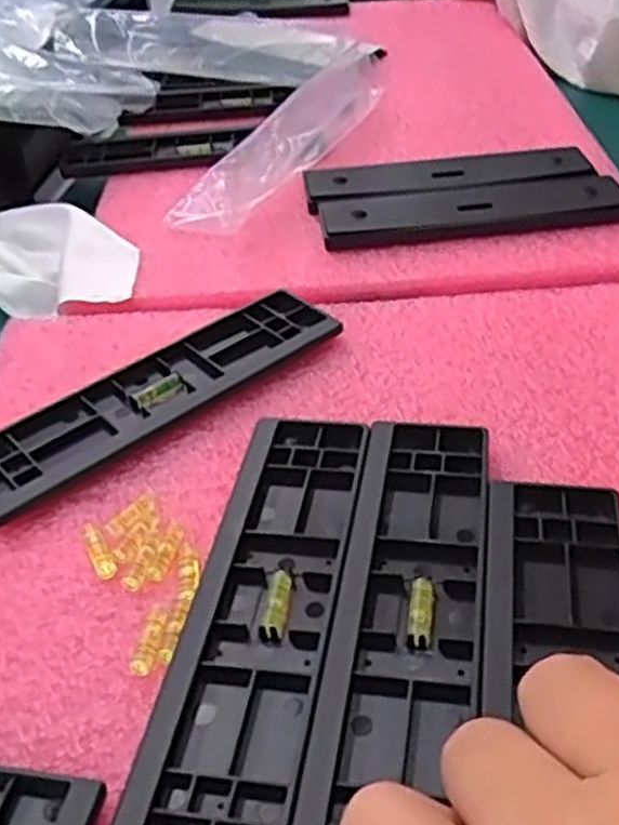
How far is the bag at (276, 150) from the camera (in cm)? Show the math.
Opposite edges: (189, 230), (384, 50)
Actual span ≈ 16.4 cm
Apparent span = √((384 - 189)² + (230 - 50)²) = 265 px
Focal length ≈ 850 px
Depth = focal length · actual span / apparent span = 850 · 16.4 / 265 = 52.6 cm
